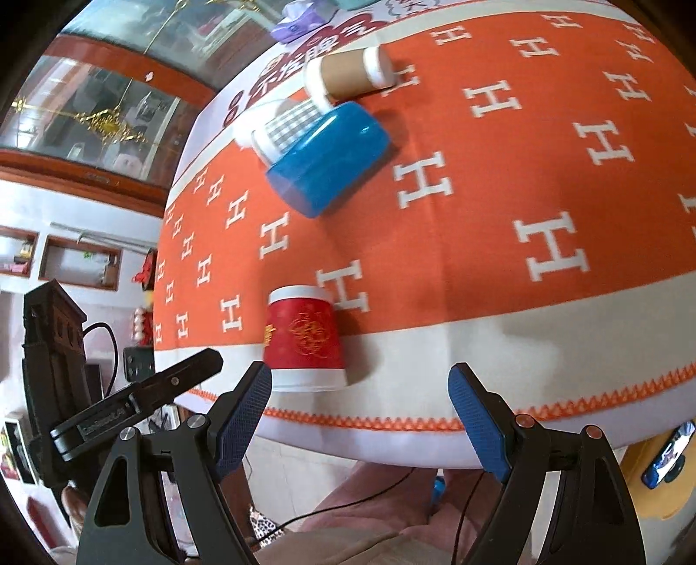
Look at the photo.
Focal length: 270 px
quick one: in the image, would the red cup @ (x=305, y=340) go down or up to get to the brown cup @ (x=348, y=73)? up
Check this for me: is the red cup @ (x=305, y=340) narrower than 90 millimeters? yes
